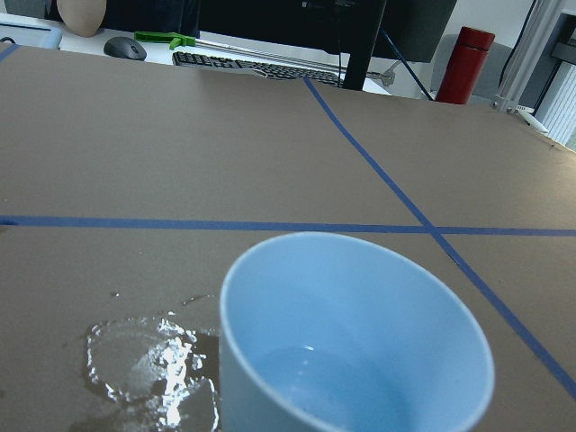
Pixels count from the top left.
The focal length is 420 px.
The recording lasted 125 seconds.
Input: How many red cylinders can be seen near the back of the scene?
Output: There is one red cylinder.
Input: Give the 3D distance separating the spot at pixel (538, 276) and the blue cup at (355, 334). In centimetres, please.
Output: 22 centimetres
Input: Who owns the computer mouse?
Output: Can't tell from the photo.
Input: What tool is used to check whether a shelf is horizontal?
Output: A spirit level.
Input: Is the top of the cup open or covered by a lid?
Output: The top of the cup is open.
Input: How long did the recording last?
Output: The recording lasted 125 seconds.
